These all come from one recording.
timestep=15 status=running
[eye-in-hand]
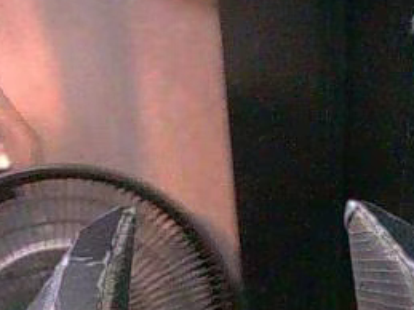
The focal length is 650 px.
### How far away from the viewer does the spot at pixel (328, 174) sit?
13.6 in

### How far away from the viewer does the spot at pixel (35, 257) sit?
21.8 in

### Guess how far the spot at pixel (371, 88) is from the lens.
12.0 in

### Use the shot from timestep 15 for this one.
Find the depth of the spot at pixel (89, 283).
3.2 in

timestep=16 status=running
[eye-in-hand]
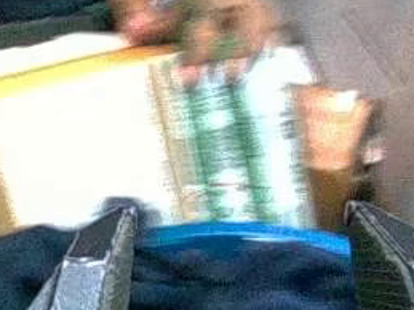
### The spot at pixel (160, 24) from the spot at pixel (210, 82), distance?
1.9 in

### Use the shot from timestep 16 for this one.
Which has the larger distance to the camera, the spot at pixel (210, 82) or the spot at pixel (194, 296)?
The spot at pixel (210, 82)

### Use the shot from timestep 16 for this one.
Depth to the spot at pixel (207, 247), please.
14.8 in

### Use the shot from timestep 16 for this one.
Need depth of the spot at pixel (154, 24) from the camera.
15.8 in

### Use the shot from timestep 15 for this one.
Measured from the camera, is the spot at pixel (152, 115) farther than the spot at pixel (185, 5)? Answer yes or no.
Yes

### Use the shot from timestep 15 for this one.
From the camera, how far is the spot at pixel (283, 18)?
12.1 in

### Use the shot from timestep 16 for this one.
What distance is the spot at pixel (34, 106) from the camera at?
13.8 in

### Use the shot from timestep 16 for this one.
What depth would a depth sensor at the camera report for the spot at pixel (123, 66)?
15.0 in

